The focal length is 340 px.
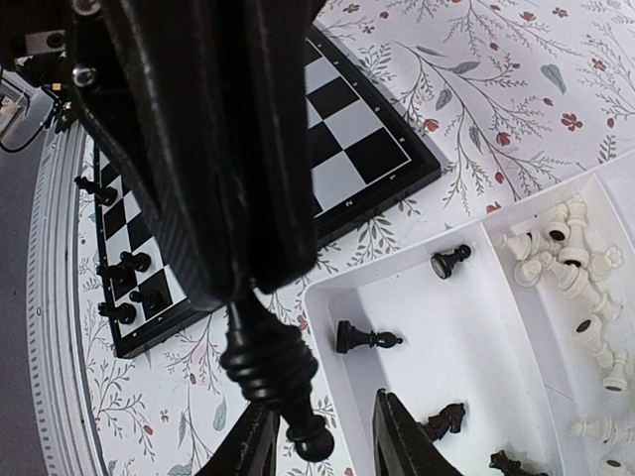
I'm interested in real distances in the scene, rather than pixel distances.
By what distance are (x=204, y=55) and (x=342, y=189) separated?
0.578 ft

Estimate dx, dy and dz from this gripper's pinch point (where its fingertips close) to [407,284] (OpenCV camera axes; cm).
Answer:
(5.1, -2.4, 10.1)

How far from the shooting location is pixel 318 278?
21.6 cm

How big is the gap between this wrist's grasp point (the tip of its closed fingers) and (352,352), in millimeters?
102

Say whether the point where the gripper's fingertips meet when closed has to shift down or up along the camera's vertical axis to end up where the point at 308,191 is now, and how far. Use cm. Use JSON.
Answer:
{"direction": "up", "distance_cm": 5.9}

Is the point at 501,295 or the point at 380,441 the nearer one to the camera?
the point at 380,441

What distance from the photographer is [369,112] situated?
0.223 m

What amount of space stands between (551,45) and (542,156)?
12.2 cm

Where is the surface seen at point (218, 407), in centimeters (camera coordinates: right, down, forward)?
(-7.0, 12.0, 20.9)

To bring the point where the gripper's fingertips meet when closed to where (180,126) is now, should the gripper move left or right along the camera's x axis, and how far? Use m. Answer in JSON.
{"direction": "left", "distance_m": 0.018}

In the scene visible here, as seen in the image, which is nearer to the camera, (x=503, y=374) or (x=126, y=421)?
(x=503, y=374)

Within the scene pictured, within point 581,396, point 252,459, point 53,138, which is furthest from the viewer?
point 53,138

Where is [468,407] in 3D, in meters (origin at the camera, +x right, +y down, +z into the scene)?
(0.084, 0.096, 0.161)

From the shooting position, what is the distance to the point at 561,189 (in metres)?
0.153

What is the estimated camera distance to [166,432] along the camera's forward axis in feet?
0.704

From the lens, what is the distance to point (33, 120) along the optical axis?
0.521 meters

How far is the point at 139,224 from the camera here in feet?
0.861

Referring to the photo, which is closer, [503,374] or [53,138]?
[503,374]

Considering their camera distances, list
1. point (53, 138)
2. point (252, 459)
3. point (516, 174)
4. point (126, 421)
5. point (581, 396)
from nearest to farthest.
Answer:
point (252, 459), point (581, 396), point (516, 174), point (126, 421), point (53, 138)

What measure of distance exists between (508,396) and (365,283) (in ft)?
0.359

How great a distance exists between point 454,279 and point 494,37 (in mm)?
214

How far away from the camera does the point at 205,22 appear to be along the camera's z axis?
0.038m

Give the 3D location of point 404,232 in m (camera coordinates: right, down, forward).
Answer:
(0.053, -0.002, 0.207)

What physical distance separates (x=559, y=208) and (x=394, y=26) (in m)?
0.215

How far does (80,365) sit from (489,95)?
1.434 ft

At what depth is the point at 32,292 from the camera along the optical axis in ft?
1.075

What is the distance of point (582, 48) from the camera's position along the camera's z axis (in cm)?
20.0
